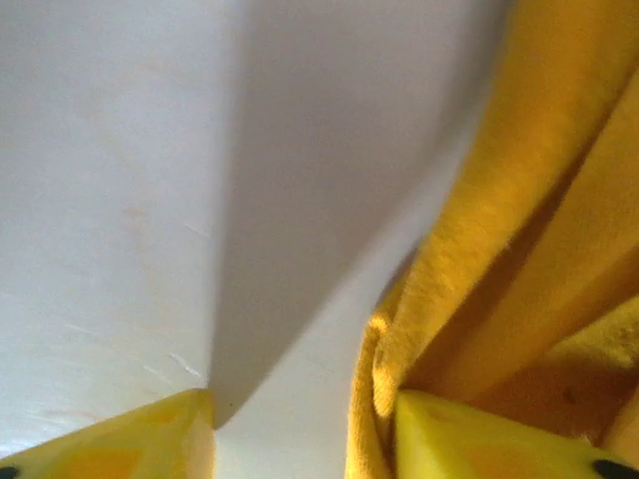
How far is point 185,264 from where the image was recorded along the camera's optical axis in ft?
0.272

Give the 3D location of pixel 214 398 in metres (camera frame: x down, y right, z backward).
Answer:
(0.031, -0.021, -0.093)

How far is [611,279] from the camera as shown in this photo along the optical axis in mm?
85

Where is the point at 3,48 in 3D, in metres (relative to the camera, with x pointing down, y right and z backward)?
(-0.029, -0.047, -0.068)

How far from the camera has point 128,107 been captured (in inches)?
2.89

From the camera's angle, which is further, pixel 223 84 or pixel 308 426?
pixel 308 426

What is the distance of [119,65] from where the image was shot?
0.233 feet

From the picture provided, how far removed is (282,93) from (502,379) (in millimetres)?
66

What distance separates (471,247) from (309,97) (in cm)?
3.7

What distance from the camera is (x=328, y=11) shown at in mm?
73

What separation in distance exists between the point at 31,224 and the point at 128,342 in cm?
2.7

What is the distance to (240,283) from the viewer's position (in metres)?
0.086

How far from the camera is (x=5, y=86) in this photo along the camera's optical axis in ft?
0.229

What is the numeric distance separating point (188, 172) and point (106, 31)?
0.024 meters

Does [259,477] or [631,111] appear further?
[259,477]

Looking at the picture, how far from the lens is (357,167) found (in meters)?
0.081

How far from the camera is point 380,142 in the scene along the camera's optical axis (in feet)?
0.264

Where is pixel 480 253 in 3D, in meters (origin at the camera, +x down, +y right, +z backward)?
(0.002, 0.027, -0.083)

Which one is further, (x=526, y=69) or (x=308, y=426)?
(x=308, y=426)
